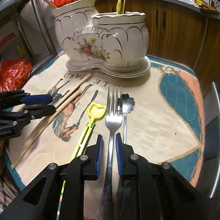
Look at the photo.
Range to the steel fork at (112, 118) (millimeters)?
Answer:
Around 143 millimeters.
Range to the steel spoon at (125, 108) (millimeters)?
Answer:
Around 149 millimeters.
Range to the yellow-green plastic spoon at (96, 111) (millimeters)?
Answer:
Around 152 millimeters.
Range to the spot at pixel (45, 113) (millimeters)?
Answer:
Around 137 millimeters.
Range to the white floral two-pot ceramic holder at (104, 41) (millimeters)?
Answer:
Around 120 millimeters.
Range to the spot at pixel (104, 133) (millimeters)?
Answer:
Around 131 millimeters.
